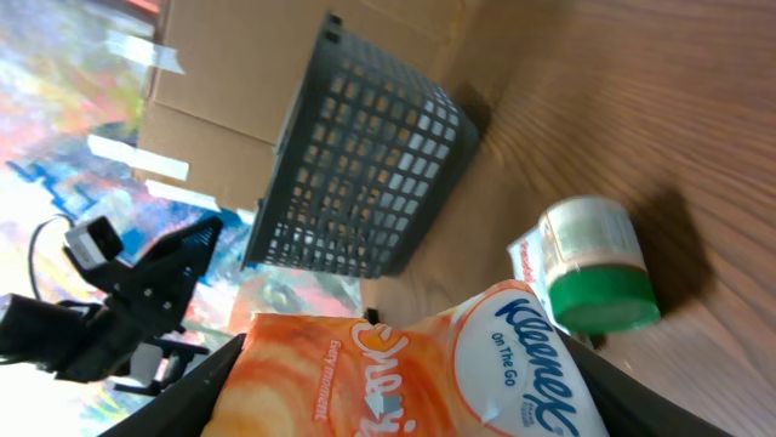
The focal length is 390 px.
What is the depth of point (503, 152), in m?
0.528
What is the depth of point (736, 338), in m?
0.225
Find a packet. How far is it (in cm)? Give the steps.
Location: (469, 375)
Edge pixels: (238, 358), (571, 358)
Size in pixels = 571 - 238 = 333 px
Actual size ≈ 6.3 cm
Depth = focal length × actual size / size in pixels = 390 × 6.3 / 333 = 7.4 cm
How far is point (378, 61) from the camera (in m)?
0.562
